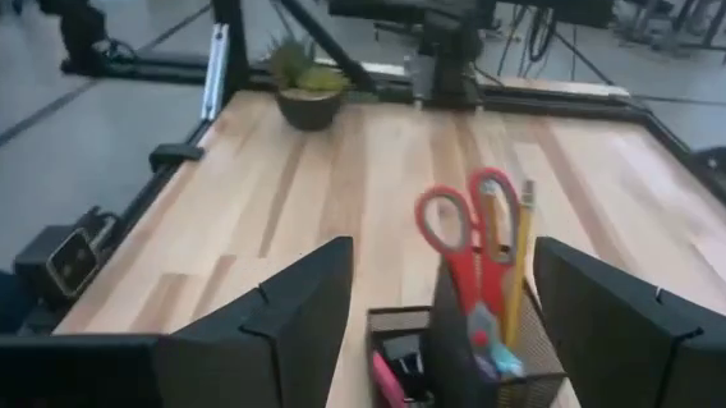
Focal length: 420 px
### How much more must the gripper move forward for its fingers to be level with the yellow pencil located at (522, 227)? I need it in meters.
0.160 m

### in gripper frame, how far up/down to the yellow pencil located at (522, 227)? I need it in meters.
down 0.074 m

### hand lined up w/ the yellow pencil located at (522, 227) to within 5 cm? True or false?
false

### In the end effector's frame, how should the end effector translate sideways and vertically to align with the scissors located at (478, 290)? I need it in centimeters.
right 4.0 cm, down 11.9 cm

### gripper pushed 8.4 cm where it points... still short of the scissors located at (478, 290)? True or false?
true

